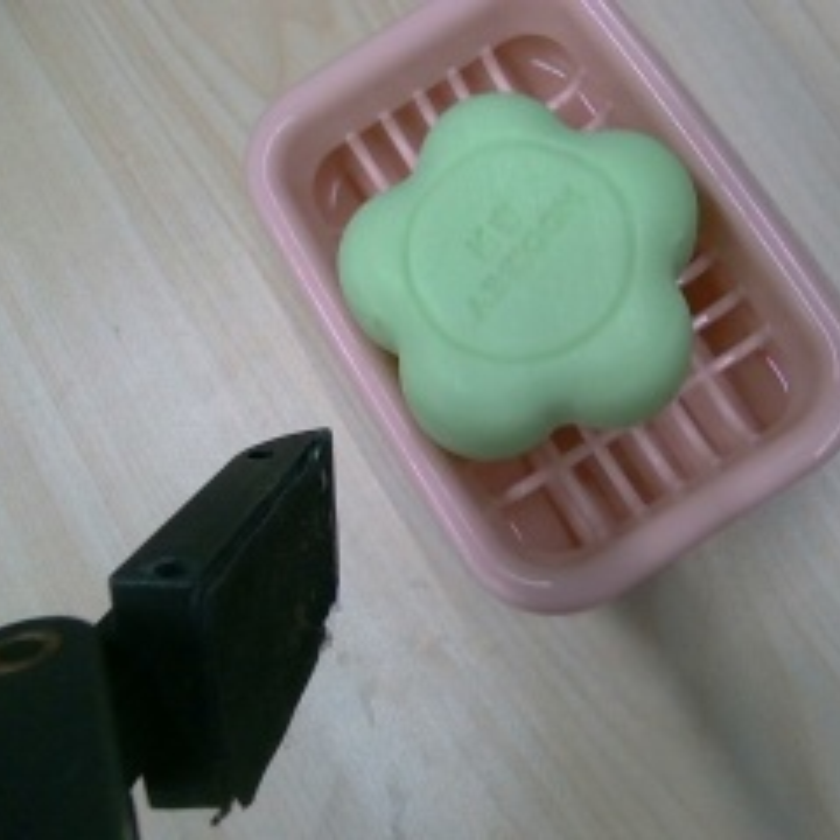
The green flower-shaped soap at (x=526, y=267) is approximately 6.1 cm in width.
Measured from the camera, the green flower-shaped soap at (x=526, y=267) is 12.7 cm away.
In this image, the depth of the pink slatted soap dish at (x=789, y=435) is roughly 14.0 cm.
